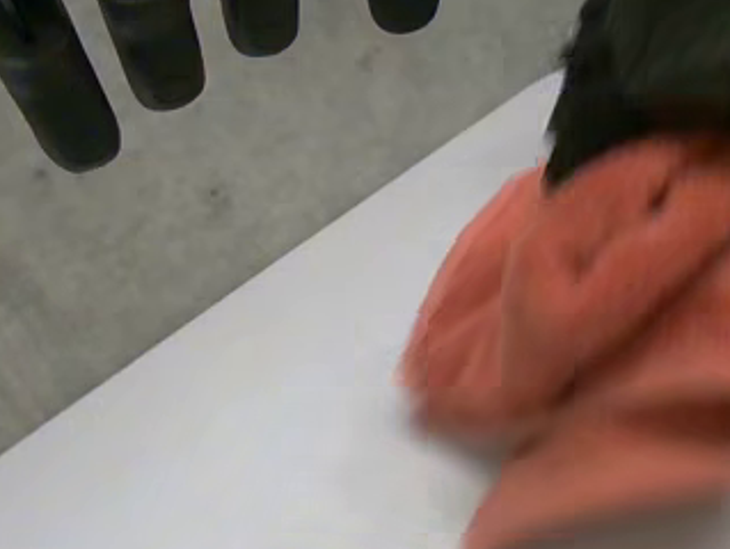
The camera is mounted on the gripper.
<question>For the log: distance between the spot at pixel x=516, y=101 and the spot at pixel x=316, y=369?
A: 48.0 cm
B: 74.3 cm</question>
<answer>A: 48.0 cm</answer>
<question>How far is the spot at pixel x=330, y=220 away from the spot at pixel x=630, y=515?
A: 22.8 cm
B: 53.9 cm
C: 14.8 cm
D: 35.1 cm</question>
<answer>B: 53.9 cm</answer>
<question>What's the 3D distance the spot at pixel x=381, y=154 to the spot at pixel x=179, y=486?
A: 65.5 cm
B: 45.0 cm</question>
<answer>B: 45.0 cm</answer>
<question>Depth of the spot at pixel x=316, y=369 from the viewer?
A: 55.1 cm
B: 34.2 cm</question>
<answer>A: 55.1 cm</answer>
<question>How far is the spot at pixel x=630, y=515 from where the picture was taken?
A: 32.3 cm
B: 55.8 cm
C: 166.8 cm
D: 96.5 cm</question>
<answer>A: 32.3 cm</answer>
